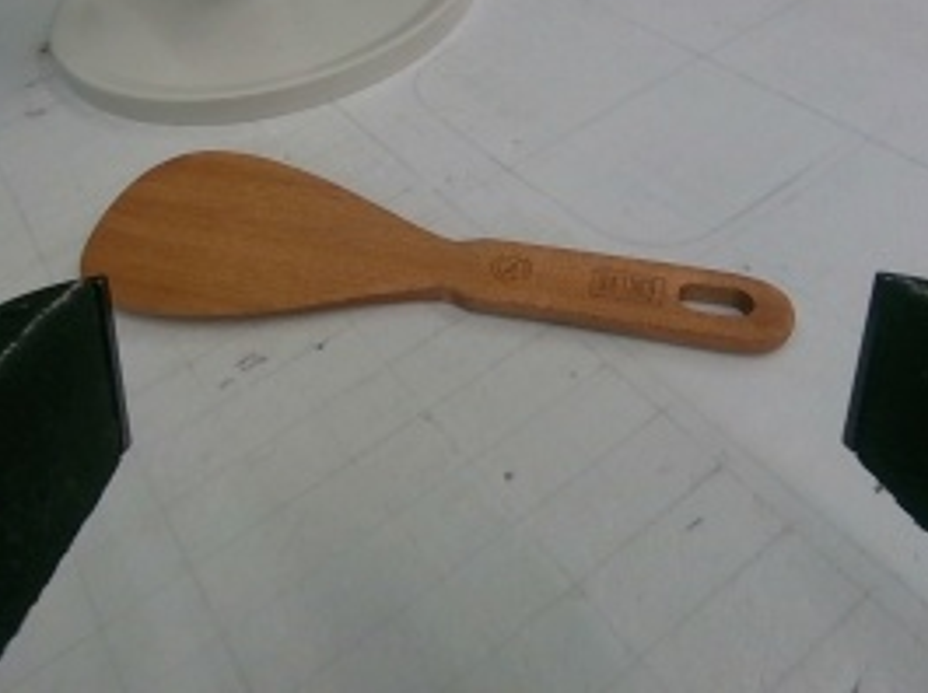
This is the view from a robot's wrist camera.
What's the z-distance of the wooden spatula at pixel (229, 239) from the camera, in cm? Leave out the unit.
25.2

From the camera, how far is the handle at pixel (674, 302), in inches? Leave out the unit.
8.3

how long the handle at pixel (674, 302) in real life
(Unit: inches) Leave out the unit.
3.6

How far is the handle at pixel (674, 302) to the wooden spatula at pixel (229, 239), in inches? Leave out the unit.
5.5

